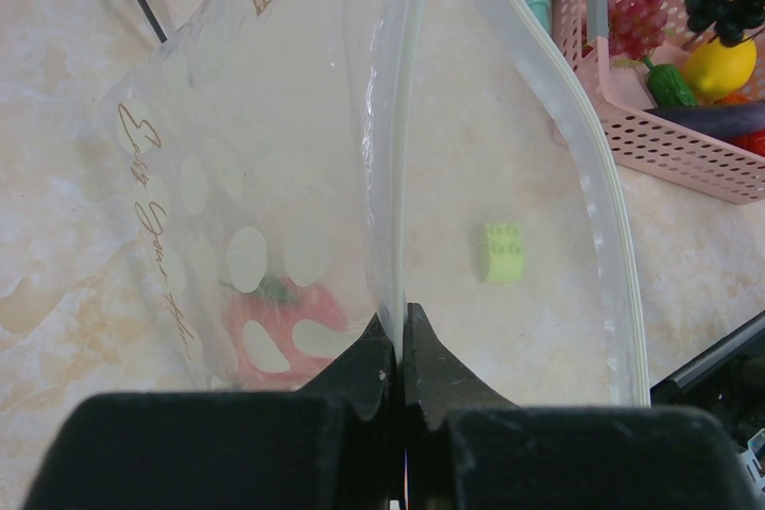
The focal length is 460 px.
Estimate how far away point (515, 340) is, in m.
0.382
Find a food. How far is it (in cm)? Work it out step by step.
Pixel: (719, 66)
Endpoints: (708, 42), (735, 89)
Size in the image = √((735 - 708)² + (89 - 42)²) = 54 px
Actual size ≈ 5.9 cm
Depth = focal length · actual size / size in the image = 460 · 5.9 / 54 = 50.3 cm
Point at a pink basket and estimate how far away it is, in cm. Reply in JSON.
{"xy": [657, 148], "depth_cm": 42.9}
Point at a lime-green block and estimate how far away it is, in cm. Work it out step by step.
Pixel: (500, 255)
Endpoints: (500, 222), (500, 282)
Size in the image = 282 - 222 = 60 px
Actual size ≈ 4.9 cm
Depth = focal length · actual size / size in the image = 460 · 4.9 / 60 = 37.6 cm
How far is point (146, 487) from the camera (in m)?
0.030
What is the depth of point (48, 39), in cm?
31.2
